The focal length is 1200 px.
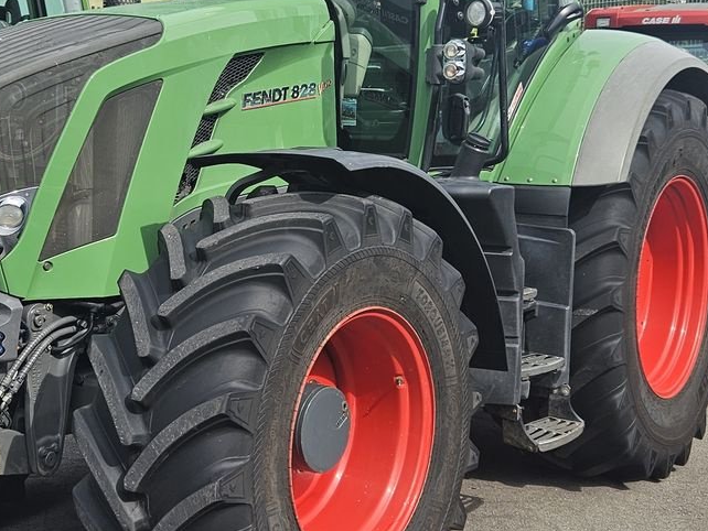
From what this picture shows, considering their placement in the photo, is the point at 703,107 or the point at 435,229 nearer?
the point at 435,229

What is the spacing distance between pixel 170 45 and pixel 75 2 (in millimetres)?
3569

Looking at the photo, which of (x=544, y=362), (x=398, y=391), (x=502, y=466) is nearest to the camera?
(x=398, y=391)

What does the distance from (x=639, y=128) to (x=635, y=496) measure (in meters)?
1.50

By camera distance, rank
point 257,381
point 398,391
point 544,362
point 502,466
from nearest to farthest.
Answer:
1. point 257,381
2. point 398,391
3. point 544,362
4. point 502,466

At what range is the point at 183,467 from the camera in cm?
291

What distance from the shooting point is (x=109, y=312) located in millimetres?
3424

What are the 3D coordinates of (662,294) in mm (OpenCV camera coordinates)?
(1379, 128, 5491)

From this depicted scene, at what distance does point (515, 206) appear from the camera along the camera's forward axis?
454 centimetres

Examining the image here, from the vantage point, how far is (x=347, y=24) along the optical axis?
4277mm

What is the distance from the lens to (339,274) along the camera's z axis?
10.6ft

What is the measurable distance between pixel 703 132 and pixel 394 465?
2.43m

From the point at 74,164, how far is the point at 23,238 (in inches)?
9.7

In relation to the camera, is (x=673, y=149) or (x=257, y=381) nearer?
(x=257, y=381)

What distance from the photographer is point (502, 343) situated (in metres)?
4.09

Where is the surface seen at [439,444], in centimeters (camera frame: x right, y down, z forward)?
(25, 53, 362)

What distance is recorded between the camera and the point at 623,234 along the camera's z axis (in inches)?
184

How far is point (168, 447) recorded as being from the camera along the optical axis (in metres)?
2.88

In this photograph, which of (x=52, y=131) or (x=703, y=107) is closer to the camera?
(x=52, y=131)

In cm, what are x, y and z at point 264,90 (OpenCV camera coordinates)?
(-29, -56, 386)

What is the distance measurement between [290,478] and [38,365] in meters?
0.74

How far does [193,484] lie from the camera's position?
114 inches

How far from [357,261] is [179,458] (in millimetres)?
743
